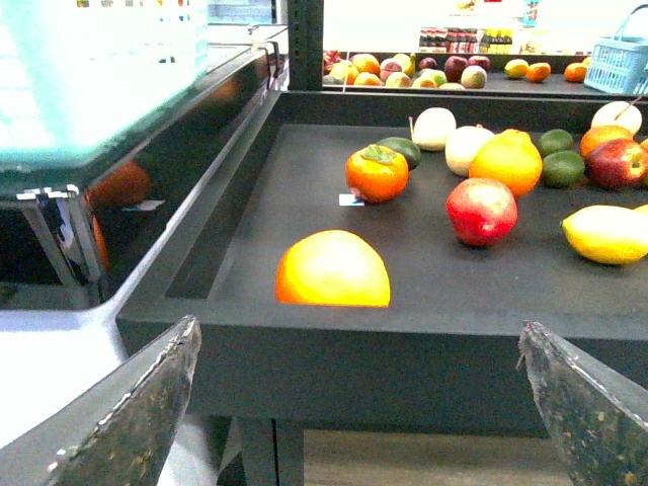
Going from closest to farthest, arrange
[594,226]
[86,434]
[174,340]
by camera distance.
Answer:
1. [86,434]
2. [174,340]
3. [594,226]

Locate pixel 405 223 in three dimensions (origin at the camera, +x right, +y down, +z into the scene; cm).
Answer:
(11.2, -3.2, 54.9)

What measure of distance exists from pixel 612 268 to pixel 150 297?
0.475 meters

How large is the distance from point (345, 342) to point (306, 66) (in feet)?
3.782

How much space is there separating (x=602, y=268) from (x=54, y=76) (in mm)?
525

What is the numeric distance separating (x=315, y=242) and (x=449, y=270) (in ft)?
0.619

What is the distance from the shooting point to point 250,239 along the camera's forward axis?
0.490 m

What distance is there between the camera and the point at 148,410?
0.076m

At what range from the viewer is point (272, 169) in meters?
0.694

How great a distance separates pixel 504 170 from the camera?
22.53 inches

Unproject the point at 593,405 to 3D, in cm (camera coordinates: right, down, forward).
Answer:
(5.2, 3.0, 7.7)

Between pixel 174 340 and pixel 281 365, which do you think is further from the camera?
pixel 281 365

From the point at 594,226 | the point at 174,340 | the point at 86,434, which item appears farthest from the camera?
the point at 594,226

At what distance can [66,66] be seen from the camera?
0.679 ft

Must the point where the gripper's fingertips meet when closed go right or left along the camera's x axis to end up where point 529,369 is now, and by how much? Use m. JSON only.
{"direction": "right", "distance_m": 0.041}

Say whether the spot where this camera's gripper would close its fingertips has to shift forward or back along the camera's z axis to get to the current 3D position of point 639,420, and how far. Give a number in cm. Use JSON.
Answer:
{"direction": "back", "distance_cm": 3.4}

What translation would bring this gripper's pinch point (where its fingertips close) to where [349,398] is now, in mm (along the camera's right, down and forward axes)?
(9, 79, 165)

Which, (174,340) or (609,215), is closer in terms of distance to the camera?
(174,340)

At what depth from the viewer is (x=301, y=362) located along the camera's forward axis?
0.840 feet

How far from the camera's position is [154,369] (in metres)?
0.078

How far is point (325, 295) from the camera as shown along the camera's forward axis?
0.290 meters

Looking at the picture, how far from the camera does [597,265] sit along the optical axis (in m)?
0.453

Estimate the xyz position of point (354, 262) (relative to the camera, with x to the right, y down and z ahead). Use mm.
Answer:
(24, 12, 309)

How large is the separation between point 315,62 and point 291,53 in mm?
81

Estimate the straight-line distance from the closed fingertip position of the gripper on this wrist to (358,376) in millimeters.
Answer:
169

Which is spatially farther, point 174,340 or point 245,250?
point 245,250

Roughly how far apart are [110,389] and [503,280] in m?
0.426
